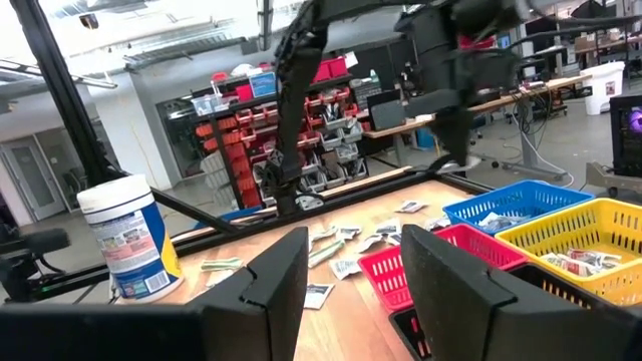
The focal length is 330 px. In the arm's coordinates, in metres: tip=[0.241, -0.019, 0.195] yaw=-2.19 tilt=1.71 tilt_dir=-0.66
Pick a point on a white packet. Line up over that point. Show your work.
White packet: at (317, 291)
Going straight down, the gripper lands: below the image
Offset right in the image: about -0.071 m
Offset up in the image: about 0.310 m
Image right, in the arm's axes = (cos(yaw), sin(yaw)) = (cos(-2.19), sin(-2.19)) = (-0.580, -0.814)
Image up, in the arm's axes = (-sin(yaw), cos(yaw)) = (0.814, -0.580)
Move = offset right * image right + offset up * image up = -0.071 * (-0.580, -0.814) + 0.310 * (0.814, -0.580) = (0.294, -0.122) m
Target = tip + move = (0.241, -0.019) + (0.294, -0.122) = (0.535, -0.141) m
Length of the move = sqrt(0.294^2 + (-0.122)^2) = 0.318 m
Lined up to begin with (within 0.02 m)? 0.318 >= 0.02, so no
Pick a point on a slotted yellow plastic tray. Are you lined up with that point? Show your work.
Slotted yellow plastic tray: at (596, 226)
Going straight down, the gripper lands: below the image
Offset right in the image: about 0.286 m
Offset up in the image: about 0.266 m
Image right, in the arm's axes = (cos(yaw), sin(yaw)) = (cos(-2.19), sin(-2.19)) = (-0.580, -0.814)
Image up, in the arm's axes = (-sin(yaw), cos(yaw)) = (0.814, -0.580)
Move = offset right * image right + offset up * image up = 0.286 * (-0.580, -0.814) + 0.266 * (0.814, -0.580) = (0.051, -0.387) m
Target = tip + move = (0.241, -0.019) + (0.051, -0.387) = (0.292, -0.406) m
Length of the move = sqrt(0.051^2 + (-0.387)^2) = 0.390 m
Lined up (within 0.02 m)? 0.390 >= 0.02, so no
